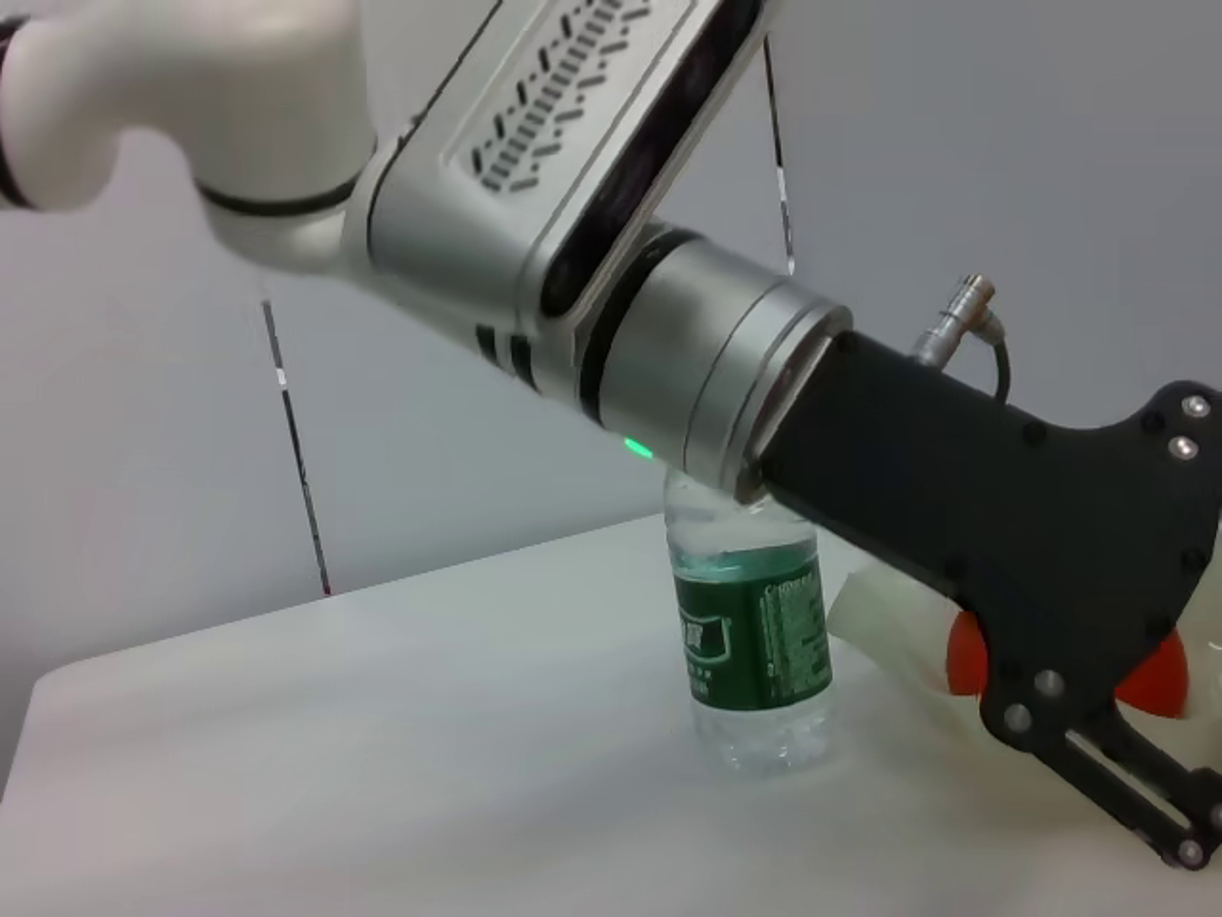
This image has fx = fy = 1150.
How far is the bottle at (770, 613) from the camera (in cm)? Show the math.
True span: about 5.7 cm
Opposite edges: (681, 625), (823, 607)
Span in pixels = sqrt((823 - 681)^2 + (625 - 607)^2) = 143 px
Distance = focal length * true span / span in pixels = 1150 * 5.7 / 143 = 45.8 cm
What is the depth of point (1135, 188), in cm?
61.5
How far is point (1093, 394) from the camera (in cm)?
67.1
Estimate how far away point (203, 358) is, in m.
0.798
